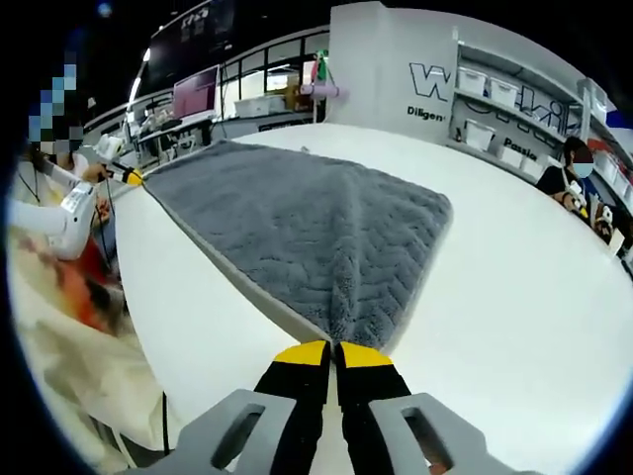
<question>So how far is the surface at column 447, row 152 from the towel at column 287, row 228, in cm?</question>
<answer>about 79.3 centimeters</answer>
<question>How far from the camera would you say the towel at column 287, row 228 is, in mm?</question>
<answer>about 218 millimeters</answer>
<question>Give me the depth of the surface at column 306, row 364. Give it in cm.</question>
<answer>about 8.1 centimeters</answer>
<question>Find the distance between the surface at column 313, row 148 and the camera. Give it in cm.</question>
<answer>about 51.8 centimeters</answer>
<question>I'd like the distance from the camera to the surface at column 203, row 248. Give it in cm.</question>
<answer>about 19.3 centimeters</answer>
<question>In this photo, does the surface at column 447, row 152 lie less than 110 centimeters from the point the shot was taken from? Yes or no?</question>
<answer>yes</answer>
